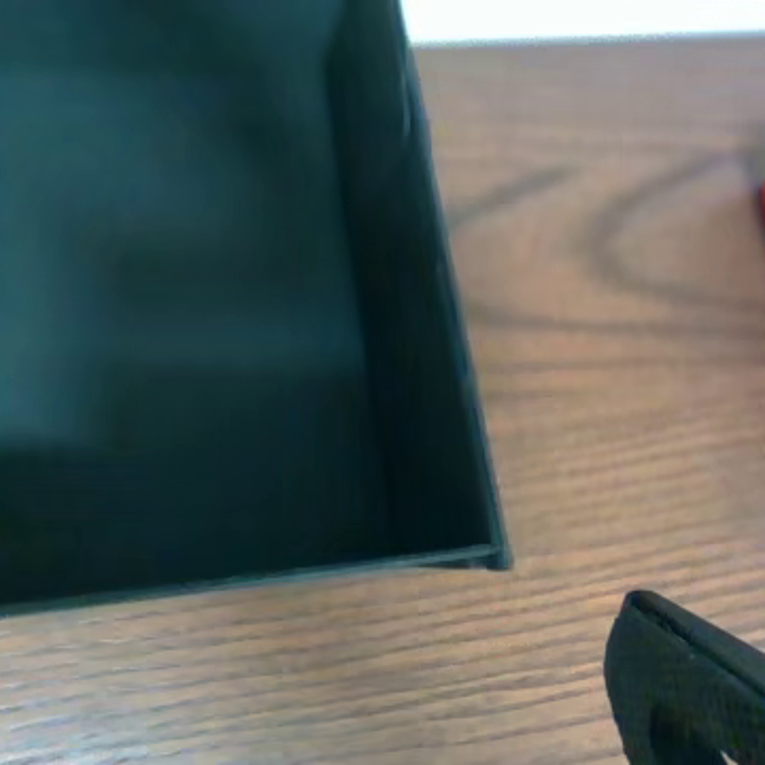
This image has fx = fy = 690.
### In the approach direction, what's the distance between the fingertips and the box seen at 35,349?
Approx. 14.7 cm

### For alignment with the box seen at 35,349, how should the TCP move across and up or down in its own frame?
8.7 cm to the left, 2.2 cm down

